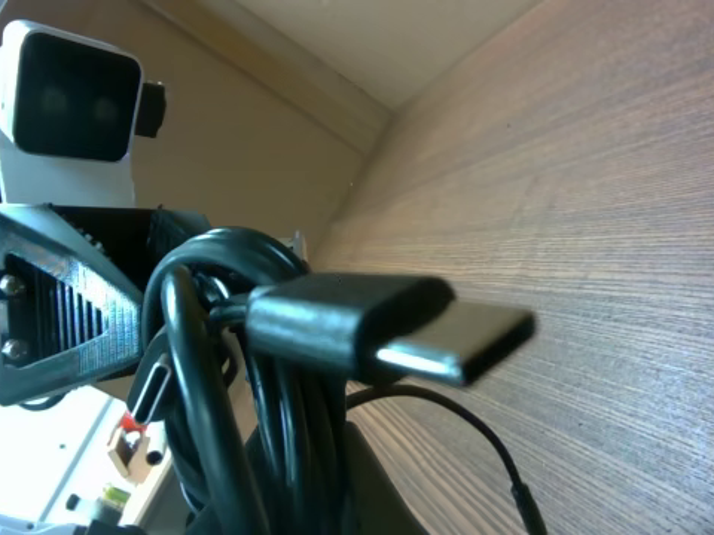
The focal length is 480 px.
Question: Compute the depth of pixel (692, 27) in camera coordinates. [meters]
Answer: 0.340 meters

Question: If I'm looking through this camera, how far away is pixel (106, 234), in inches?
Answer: 6.9 inches

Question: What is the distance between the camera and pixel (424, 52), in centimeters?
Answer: 79.9 centimeters

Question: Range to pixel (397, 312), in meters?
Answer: 0.065 meters

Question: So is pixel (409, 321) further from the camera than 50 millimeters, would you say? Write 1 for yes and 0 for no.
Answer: 1

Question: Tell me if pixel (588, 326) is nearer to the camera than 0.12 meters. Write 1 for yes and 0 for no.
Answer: 0

